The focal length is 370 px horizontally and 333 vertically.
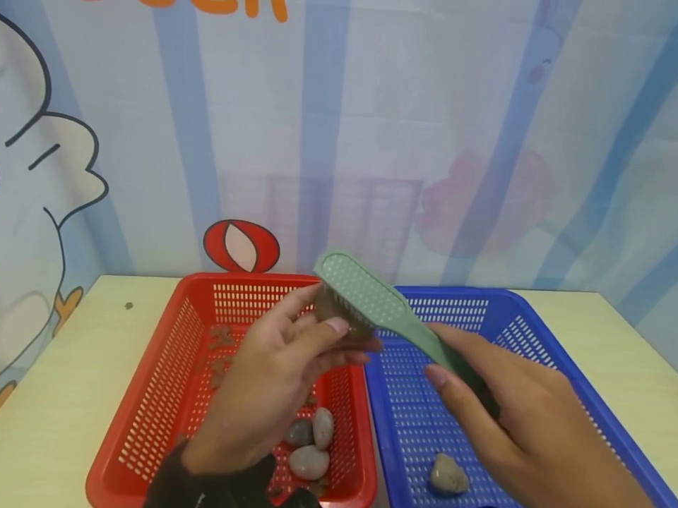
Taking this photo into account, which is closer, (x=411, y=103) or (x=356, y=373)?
(x=356, y=373)

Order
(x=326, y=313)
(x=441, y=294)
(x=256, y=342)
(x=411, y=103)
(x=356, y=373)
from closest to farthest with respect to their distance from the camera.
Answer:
1. (x=256, y=342)
2. (x=326, y=313)
3. (x=356, y=373)
4. (x=411, y=103)
5. (x=441, y=294)

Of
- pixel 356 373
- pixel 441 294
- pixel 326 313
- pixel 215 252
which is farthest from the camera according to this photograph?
pixel 215 252

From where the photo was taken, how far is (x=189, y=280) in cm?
53.0

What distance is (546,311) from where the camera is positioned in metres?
1.106

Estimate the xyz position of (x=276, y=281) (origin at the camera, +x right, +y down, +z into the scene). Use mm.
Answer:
(-104, 51, 593)

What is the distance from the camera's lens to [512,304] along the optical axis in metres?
0.593

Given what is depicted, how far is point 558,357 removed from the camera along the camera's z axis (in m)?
0.502

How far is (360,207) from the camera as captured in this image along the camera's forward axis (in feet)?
2.018

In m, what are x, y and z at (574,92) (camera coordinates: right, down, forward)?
(0.317, -0.242, 0.525)

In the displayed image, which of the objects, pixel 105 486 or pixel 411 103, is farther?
pixel 411 103

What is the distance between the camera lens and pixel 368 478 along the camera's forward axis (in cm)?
34.9

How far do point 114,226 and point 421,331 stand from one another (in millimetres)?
585

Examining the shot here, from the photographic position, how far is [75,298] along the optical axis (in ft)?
1.943

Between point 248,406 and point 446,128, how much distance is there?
1.602 feet

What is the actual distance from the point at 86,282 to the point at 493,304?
69.8cm

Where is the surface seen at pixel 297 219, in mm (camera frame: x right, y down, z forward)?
(-72, -67, 627)

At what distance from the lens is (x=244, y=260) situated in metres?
0.673

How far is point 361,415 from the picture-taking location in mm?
401

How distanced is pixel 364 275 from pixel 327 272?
2.9 cm

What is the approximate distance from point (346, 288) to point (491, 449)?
0.138m

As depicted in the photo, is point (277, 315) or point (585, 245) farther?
point (585, 245)

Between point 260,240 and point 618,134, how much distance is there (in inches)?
22.63
